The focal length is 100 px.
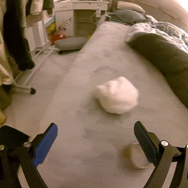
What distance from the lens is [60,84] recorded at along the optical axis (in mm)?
234

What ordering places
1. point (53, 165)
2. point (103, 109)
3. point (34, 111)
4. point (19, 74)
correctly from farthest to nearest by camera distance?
1. point (19, 74)
2. point (34, 111)
3. point (103, 109)
4. point (53, 165)

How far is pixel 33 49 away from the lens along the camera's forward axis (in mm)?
1092

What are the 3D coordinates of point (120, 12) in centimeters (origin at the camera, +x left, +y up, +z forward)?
(-27.5, 86.1, 79.2)

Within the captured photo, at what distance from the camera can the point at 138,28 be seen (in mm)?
526

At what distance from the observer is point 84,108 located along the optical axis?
0.594 ft

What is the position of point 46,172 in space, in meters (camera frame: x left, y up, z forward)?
(0.069, -0.113, 0.102)

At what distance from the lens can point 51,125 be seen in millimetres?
98

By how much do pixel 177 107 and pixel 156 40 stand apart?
209 millimetres

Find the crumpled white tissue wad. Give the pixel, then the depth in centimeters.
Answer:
(118, 97), 15.5 centimeters

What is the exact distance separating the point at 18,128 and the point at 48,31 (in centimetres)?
128.9

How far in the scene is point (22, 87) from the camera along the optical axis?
0.703 meters

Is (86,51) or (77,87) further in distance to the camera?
(86,51)

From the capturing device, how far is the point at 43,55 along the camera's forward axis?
1.110m

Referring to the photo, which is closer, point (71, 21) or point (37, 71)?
point (37, 71)

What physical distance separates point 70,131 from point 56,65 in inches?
38.84

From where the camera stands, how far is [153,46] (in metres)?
0.256

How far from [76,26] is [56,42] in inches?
21.93
